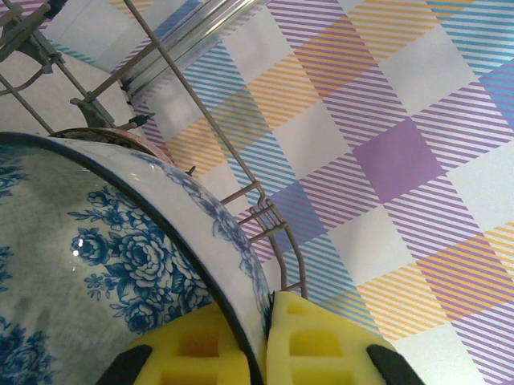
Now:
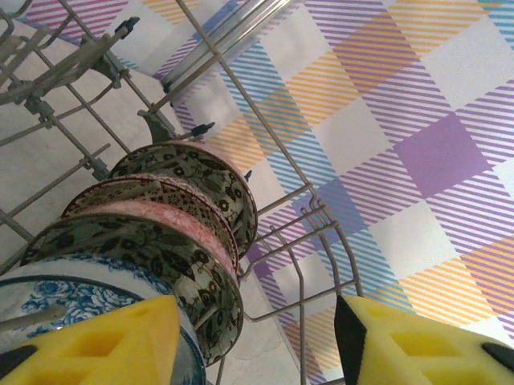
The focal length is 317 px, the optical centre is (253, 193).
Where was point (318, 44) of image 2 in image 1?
[280, 46]
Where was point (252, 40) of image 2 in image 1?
[215, 40]
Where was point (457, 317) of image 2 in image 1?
[413, 323]
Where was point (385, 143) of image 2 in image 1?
[345, 147]
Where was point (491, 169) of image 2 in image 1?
[445, 175]
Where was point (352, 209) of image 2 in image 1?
[311, 214]
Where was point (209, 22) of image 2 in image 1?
[170, 19]
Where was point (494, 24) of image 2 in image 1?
[446, 33]
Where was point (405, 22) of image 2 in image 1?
[365, 27]
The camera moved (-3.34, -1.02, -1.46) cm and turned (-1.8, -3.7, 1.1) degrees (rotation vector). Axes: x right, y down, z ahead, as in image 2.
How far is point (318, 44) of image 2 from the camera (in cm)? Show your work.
Same point in image 1: (280, 46)
Lens distortion: small
With the camera's turn undone = (280, 46) rotated by (1.8, 3.7, -1.1) degrees = (298, 32)
Disparity in x = 298 - 318 = -20 px
Pixels from centre = 298 - 253 = 45 px
Depth = (focal length × move right - pixels from centre × move ahead) / disparity = (317 × (-3.34) - 45 × (-1.46)) / (-20) = (-1058.78 - (-65.7)) / (-20) = -993.08 / (-20) = 49.7 cm
